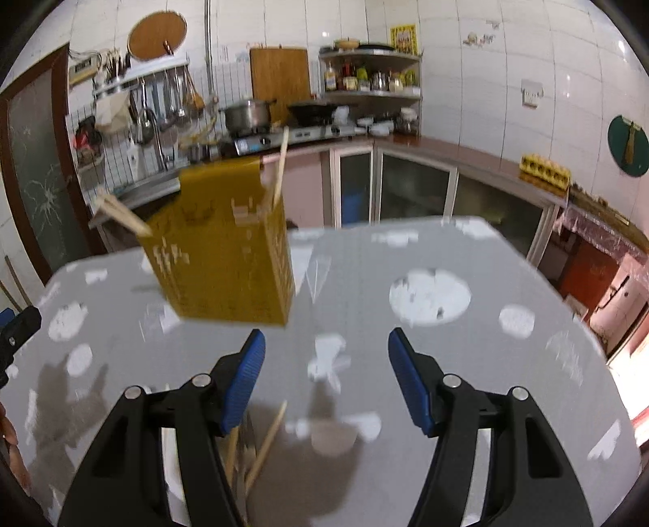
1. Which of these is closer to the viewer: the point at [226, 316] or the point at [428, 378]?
point at [428, 378]
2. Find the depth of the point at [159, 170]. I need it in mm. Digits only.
1158
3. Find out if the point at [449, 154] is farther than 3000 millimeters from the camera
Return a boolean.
false
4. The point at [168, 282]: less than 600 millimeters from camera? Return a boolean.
true
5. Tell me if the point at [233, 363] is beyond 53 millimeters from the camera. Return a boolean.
true
